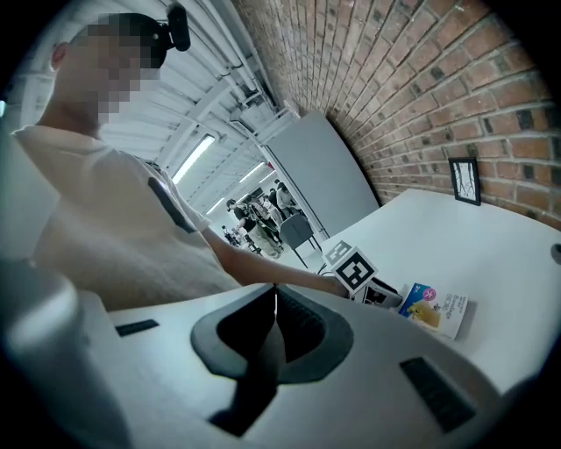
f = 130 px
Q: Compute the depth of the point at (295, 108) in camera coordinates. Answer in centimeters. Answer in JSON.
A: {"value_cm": 126.6}
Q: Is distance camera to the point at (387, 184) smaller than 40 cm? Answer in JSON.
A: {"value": false}
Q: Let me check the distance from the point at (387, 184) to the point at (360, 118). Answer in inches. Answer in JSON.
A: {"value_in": 18.7}
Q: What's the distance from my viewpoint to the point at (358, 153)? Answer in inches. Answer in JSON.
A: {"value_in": 34.3}
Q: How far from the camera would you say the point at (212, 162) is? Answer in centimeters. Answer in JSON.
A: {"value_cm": 311.2}
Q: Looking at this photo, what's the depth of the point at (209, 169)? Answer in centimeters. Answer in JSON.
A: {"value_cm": 328.3}
